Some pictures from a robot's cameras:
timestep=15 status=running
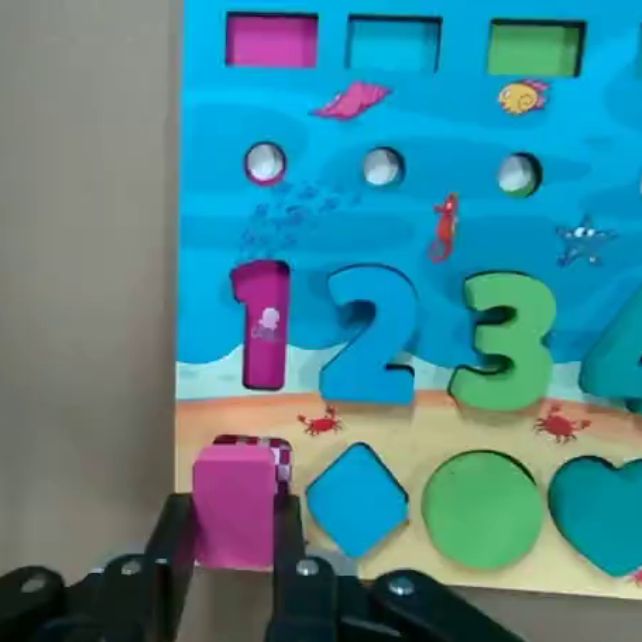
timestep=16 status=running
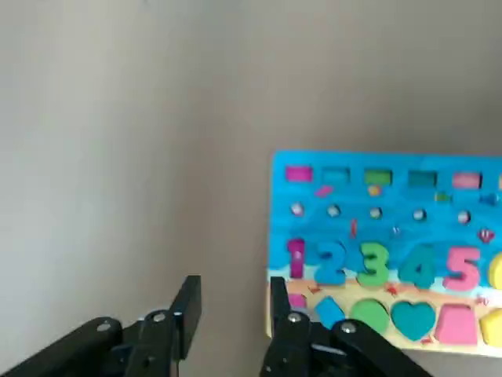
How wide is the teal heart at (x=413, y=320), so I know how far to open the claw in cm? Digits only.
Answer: 3.7
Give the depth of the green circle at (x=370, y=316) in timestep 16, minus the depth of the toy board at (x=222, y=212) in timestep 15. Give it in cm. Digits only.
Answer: 12.1
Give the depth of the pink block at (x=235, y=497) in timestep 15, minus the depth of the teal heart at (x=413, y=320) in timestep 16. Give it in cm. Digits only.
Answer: -12.7
